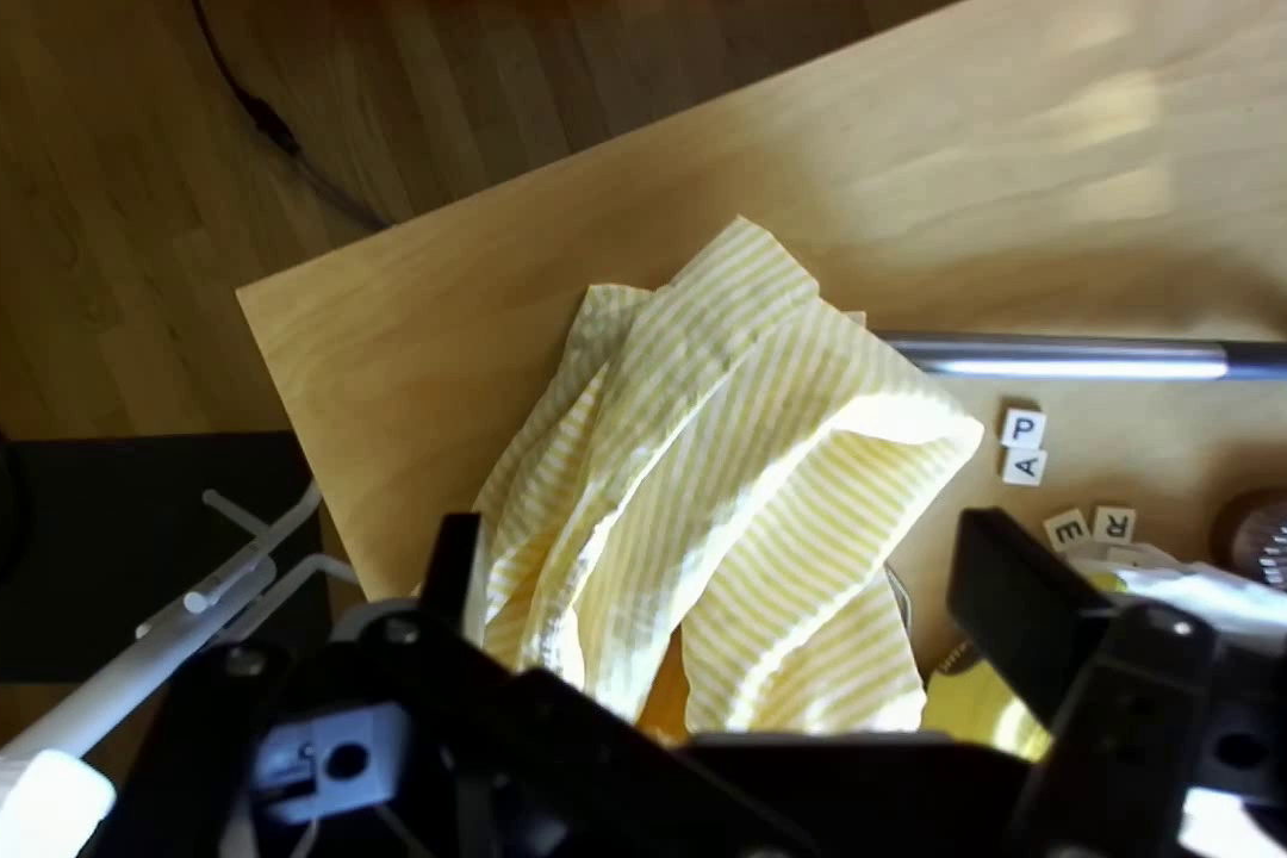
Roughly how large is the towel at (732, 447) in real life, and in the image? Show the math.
Real span ≈ 23.1 cm
Opposite edges: (673, 722), (777, 243)
Span in the image = √((777 − 673)² + (722 − 243)²) = 490 px
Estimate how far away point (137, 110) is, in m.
1.208
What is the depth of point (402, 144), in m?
1.182
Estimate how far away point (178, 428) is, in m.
1.304
